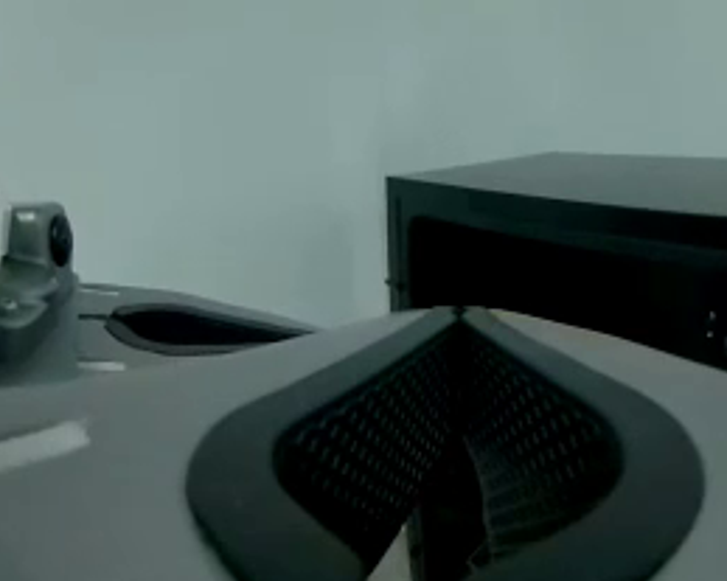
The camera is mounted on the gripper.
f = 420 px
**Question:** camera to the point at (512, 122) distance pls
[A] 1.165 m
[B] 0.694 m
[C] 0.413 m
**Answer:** [B] 0.694 m

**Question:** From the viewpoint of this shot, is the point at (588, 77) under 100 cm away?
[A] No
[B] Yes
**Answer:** [B] Yes

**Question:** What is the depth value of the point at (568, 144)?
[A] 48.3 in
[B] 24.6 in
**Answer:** [B] 24.6 in

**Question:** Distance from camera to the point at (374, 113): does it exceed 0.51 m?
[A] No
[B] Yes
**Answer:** [B] Yes

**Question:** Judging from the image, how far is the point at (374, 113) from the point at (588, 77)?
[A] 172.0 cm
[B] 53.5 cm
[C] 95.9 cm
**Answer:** [B] 53.5 cm

